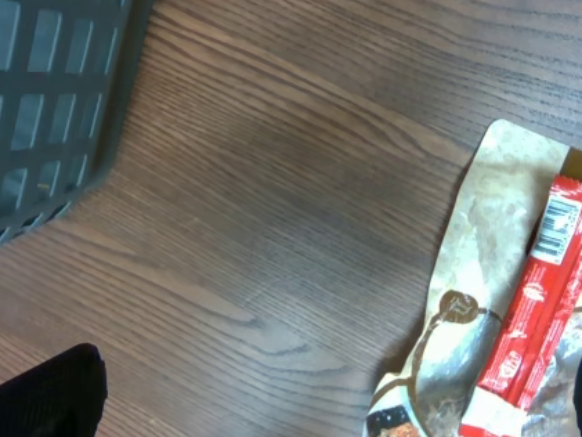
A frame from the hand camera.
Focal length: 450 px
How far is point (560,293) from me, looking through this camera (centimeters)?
21.5 centimeters.
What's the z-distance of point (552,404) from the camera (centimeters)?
23.4 centimeters.
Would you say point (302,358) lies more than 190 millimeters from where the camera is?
Yes.
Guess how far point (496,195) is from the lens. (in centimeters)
23.6 centimeters.
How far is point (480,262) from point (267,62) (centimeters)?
17.1 centimeters.
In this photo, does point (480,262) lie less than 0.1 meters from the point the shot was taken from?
No.
